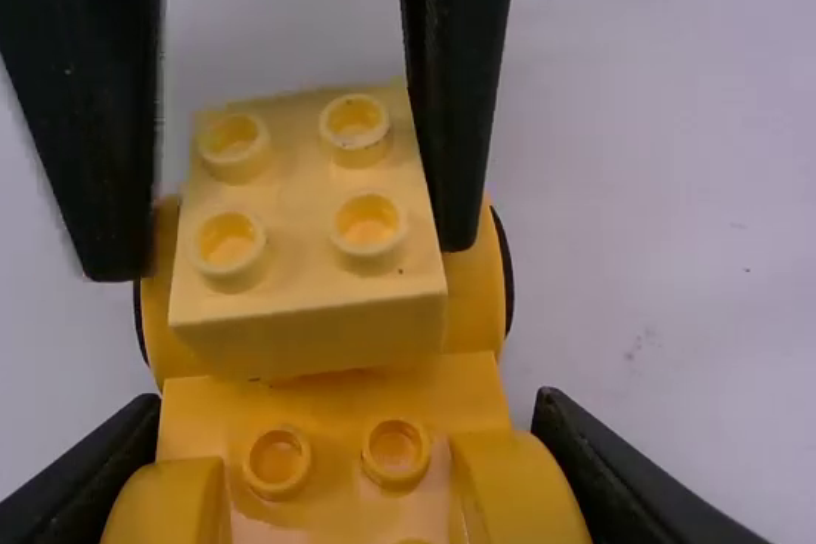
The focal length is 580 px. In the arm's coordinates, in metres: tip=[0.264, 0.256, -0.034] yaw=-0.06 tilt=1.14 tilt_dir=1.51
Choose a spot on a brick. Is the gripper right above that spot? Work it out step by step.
Brick: at (306, 222)
Where the gripper would land: (349, 424)
Gap right in the picture ≈ -0.005 m
Gap up in the picture ≈ 0.012 m
Picture right, in the arm's axes = (cos(yaw), sin(yaw)) = (cos(-0.06), sin(-0.06)) = (0.998, -0.060)
Picture up, in the arm's axes = (-sin(yaw), cos(yaw)) = (0.060, 0.998)
Move = gap right × picture right + gap up × picture up = -0.005 × (0.998, -0.060) + 0.012 × (0.060, 0.998) = (-0.004, 0.012) m
Goal = tip + move = (0.264, 0.256) + (-0.004, 0.012) = (0.260, 0.268) m
Length of the move = √((-0.004)² + 0.012²) = 0.013 m
Lined up (within 0.02 m)? 0.013 < 0.02, so yes
